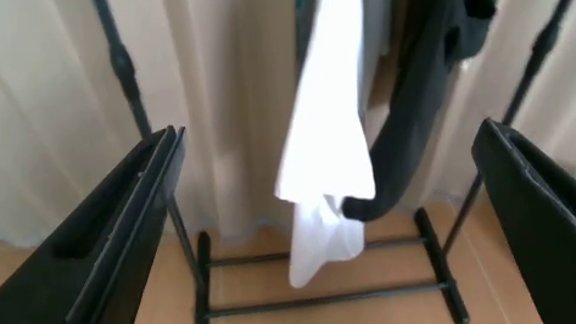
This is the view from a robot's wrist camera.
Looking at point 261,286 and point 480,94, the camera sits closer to point 480,94.
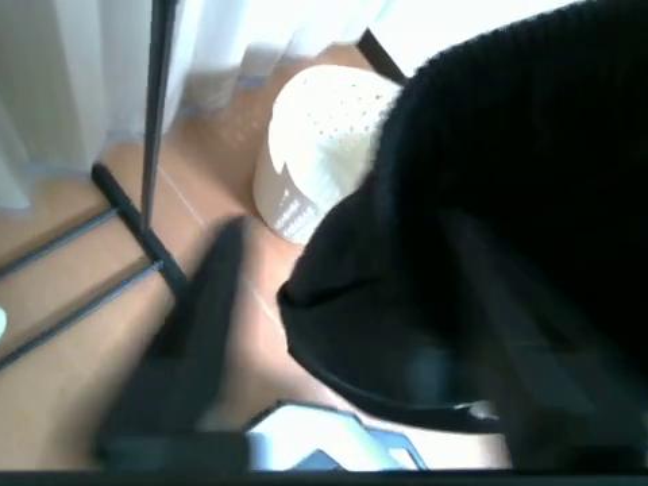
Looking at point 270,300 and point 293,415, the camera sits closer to point 293,415.
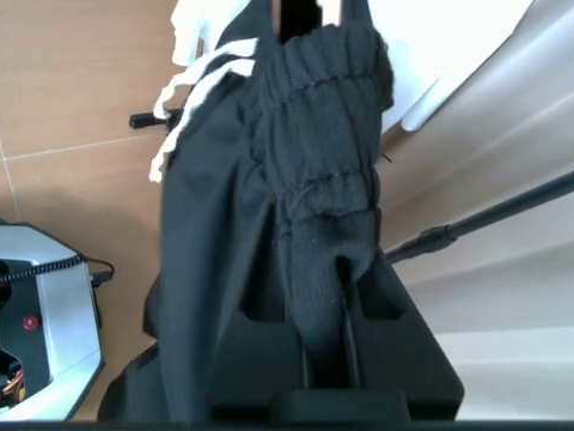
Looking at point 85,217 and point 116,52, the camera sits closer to point 85,217.
